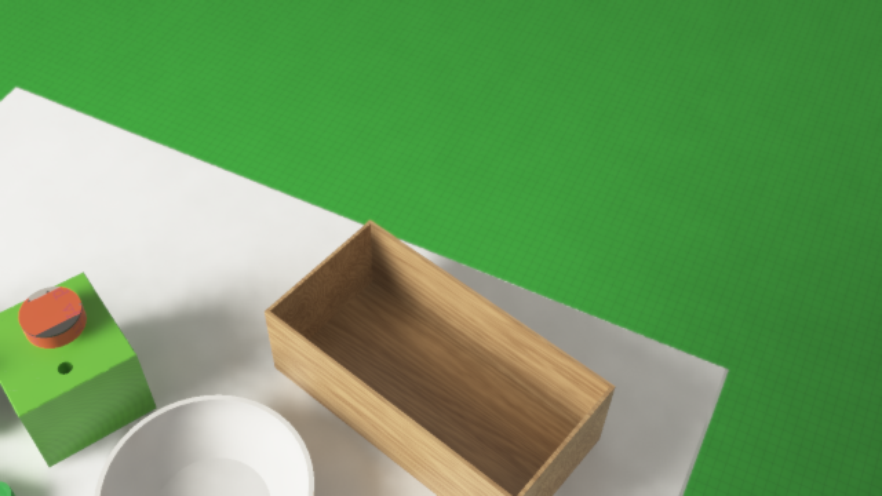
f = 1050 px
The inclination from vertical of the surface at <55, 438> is 0°.
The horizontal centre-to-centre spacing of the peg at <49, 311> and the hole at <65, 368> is 1 in.
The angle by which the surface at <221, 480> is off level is 0°.
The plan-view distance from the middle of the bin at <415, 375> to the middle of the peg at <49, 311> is 8 in.
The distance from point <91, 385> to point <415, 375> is 7 in.
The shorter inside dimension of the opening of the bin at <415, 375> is 3 in.
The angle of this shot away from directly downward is 38°.
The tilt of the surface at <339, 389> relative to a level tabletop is 90°.
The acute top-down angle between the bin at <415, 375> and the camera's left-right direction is 40°.
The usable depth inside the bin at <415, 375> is 2 in.
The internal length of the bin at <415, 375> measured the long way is 6 in.
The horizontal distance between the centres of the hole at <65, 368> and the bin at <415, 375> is 7 in.
